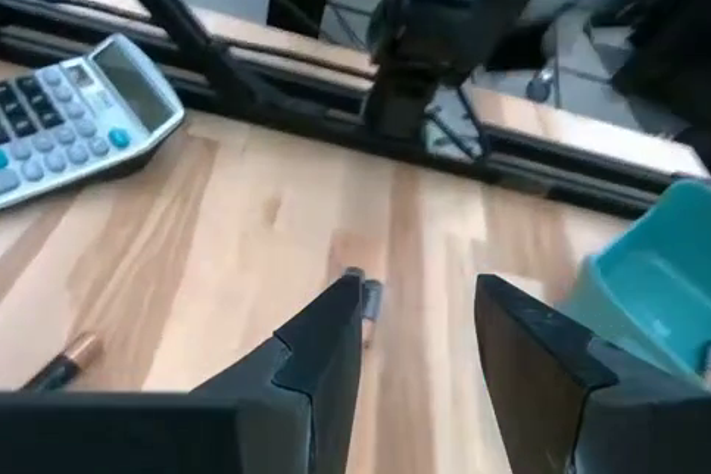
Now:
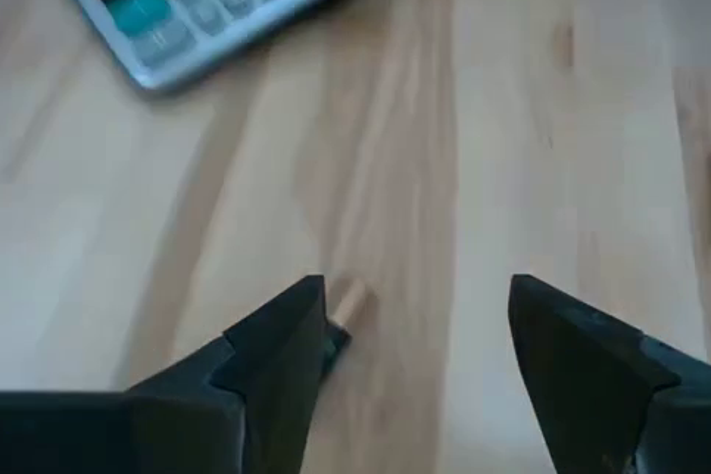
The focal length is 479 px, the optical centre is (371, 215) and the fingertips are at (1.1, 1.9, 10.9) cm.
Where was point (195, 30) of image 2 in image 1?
[21, 178]
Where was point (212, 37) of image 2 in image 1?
[32, 184]
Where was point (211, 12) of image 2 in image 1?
[35, 169]
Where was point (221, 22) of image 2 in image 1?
[41, 176]
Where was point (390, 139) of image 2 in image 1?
[142, 258]
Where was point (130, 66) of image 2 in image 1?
out of view
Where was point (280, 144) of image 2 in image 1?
[64, 256]
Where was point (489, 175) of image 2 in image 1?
[202, 283]
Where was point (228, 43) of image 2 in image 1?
[43, 189]
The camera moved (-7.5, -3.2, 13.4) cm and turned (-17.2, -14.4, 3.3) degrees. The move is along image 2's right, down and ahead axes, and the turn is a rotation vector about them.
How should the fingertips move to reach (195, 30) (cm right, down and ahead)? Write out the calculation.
In image 1: (21, 178)
Lens distortion: small, but there's too little parallax to triangulate reliably
Depth ≈ 19.6 cm
Right of the camera = (x − centre x) × depth ÷ focal length = (195 − 371) × 19.6 ÷ 479 = -7.2 cm
Down from the camera = (y − centre y) × depth ÷ focal length = (30 − 215) × 19.6 ÷ 479 = -7.6 cm
Offset = (right, down, depth) − fingertips = (-7.2, -7.6, 19.6) − (1.1, 1.9, 10.9) = (-8.3, -9.5, 8.7) cm
Between the fingers? no
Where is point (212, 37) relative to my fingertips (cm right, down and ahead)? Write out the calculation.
In image 1: (32, 184)
Lens distortion: too large to triangulate
Depth ≈ 19.5 cm
Right of the camera = (x − centre x) × depth ÷ focal length = (212 − 371) × 19.5 ÷ 479 = -6.5 cm
Down from the camera = (y − centre y) × depth ÷ focal length = (37 − 215) × 19.5 ÷ 479 = -7.2 cm
Offset = (right, down, depth) − fingertips = (-6.5, -7.2, 19.5) − (1.1, 1.9, 10.9) = (-7.6, -9.1, 8.6) cm
Between the fingers? no
